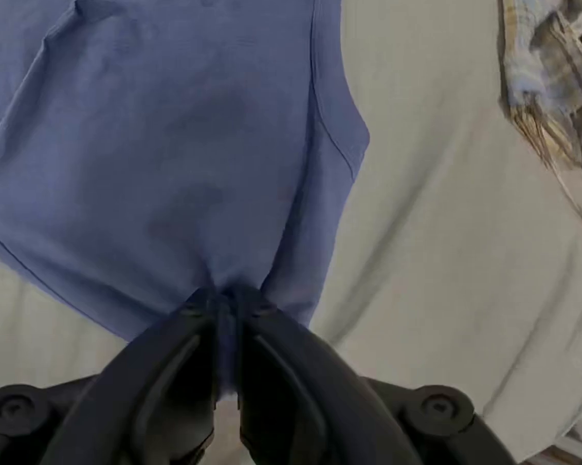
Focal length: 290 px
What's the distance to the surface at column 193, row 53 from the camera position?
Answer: 13.7 centimetres
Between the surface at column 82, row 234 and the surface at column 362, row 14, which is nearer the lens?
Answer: the surface at column 82, row 234
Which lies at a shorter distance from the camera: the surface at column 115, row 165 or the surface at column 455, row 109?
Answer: the surface at column 115, row 165
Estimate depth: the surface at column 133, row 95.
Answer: 13.2 centimetres
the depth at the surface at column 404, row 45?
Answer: 15.1 centimetres
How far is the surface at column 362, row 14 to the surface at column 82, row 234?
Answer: 21.5 centimetres
